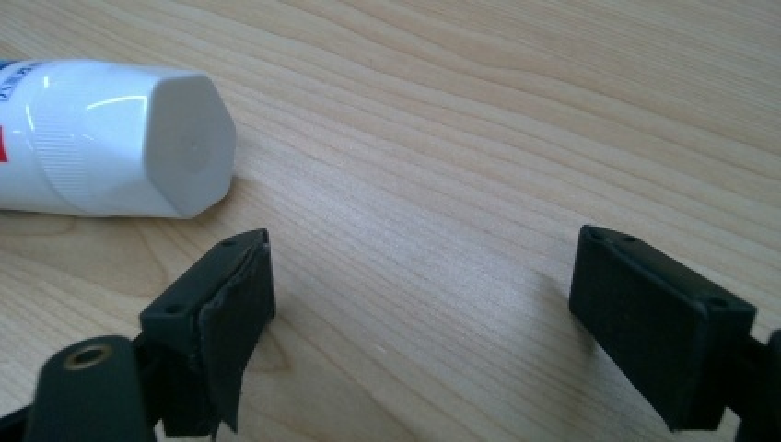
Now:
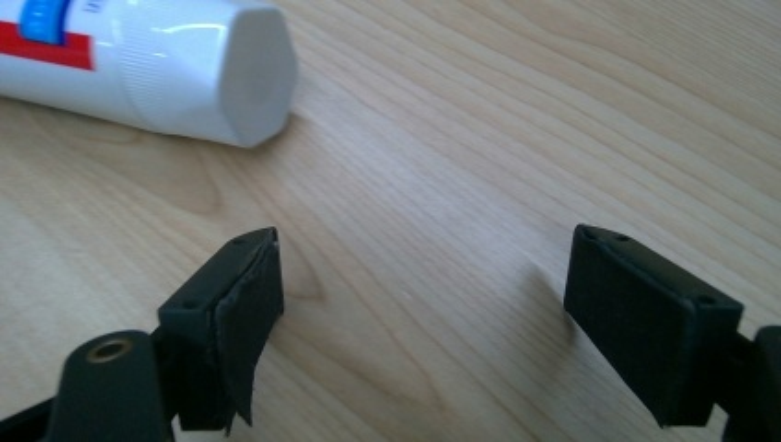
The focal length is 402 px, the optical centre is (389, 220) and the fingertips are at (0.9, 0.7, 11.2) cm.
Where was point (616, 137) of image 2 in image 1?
[564, 153]
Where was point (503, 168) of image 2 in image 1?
[460, 199]
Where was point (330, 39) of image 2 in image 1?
[268, 99]
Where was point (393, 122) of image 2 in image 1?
[342, 171]
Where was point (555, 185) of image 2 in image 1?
[514, 208]
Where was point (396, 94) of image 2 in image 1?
[342, 143]
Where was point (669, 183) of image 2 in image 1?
[625, 190]
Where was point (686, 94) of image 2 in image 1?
[621, 104]
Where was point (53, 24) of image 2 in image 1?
out of view
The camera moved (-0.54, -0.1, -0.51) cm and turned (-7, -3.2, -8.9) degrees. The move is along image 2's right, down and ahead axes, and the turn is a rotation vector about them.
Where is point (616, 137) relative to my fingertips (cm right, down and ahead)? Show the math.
In image 1: (564, 153)
Lens distortion: small
Without the rotation = (564, 153) rotated by (7, 3.2, 8.9) degrees = (609, 130)
Parallax in x = 609 − 616 = -7 px, too small to triangulate
Depth ≈ 12.9 cm
Right of the camera = (x − centre x) × depth ÷ focal length = (616 − 389) × 12.9 ÷ 402 = 7.3 cm
Down from the camera = (y − centre y) × depth ÷ focal length = (137 − 220) × 12.9 ÷ 402 = -2.7 cm
Offset = (right, down, depth) − fingertips = (7.3, -2.7, 12.9) − (0.9, 0.7, 11.2) = (6.4, -3.4, 1.7) cm
Between the fingers? no
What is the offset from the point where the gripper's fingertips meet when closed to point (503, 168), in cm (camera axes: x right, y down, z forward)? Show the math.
In image 1: (460, 199)
Lens distortion: small, but the parallax is too slight for a reliable depth
Depth ≈ 12.5 cm
Right of the camera = (x − centre x) × depth ÷ focal length = (503 − 389) × 12.5 ÷ 402 = 3.5 cm
Down from the camera = (y − centre y) × depth ÷ focal length = (168 − 220) × 12.5 ÷ 402 = -1.6 cm
Offset = (right, down, depth) − fingertips = (3.5, -1.6, 12.5) − (0.9, 0.7, 11.2) = (2.6, -2.3, 1.3) cm
Between the fingers? no
